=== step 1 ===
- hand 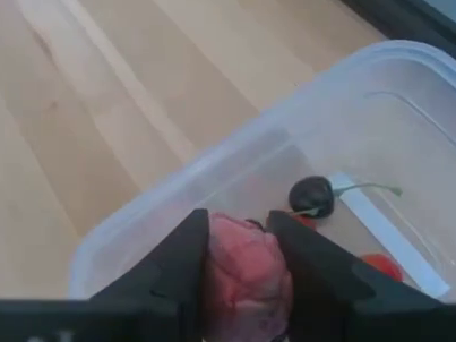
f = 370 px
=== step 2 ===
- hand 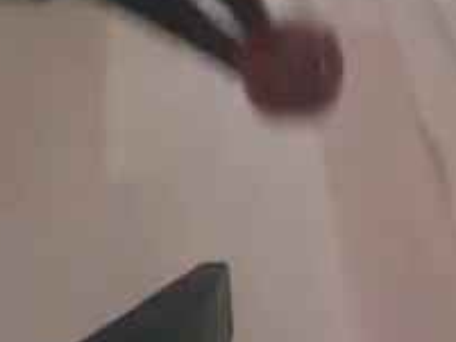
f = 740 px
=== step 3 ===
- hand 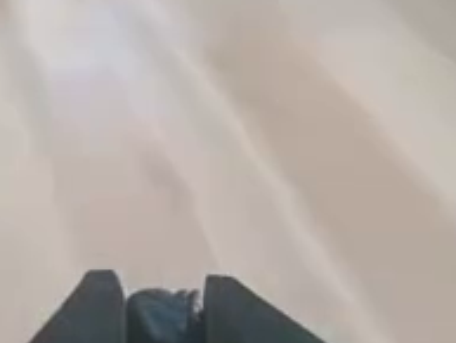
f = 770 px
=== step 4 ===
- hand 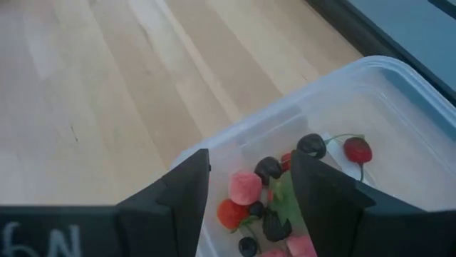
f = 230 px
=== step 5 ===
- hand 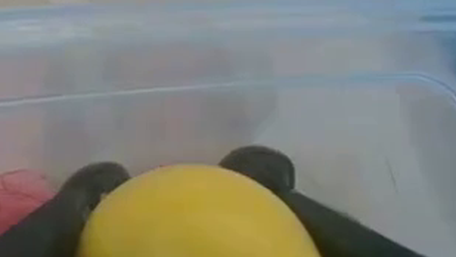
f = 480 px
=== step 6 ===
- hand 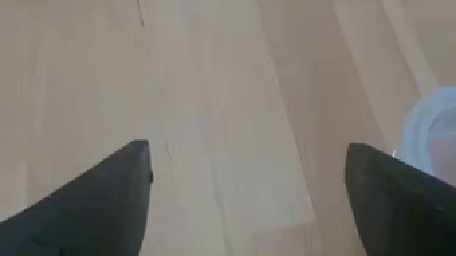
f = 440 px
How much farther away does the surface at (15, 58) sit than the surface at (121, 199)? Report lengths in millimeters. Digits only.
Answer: 156
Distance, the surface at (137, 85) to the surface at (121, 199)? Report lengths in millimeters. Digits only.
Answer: 164
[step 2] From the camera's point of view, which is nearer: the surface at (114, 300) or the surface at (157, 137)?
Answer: surface at (114, 300)
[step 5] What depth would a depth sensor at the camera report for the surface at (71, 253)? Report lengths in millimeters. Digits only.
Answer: 89
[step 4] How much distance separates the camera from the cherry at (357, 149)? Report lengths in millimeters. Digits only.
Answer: 196
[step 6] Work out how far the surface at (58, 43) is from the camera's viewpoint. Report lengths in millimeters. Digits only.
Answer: 244
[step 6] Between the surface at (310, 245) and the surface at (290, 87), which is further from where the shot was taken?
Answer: surface at (290, 87)
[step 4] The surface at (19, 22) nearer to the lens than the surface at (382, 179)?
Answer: no
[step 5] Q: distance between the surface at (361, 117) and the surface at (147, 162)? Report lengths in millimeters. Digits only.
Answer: 86
